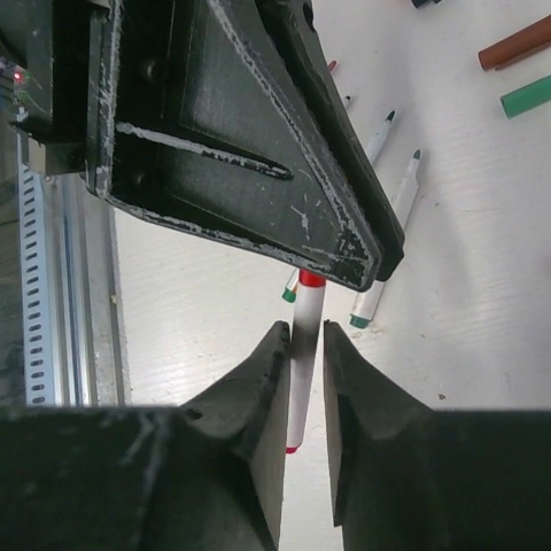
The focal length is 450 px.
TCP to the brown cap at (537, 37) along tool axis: 0.173 metres.
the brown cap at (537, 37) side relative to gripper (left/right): Right.
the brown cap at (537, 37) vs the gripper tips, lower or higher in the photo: Higher.
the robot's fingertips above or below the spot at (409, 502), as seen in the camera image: Above.
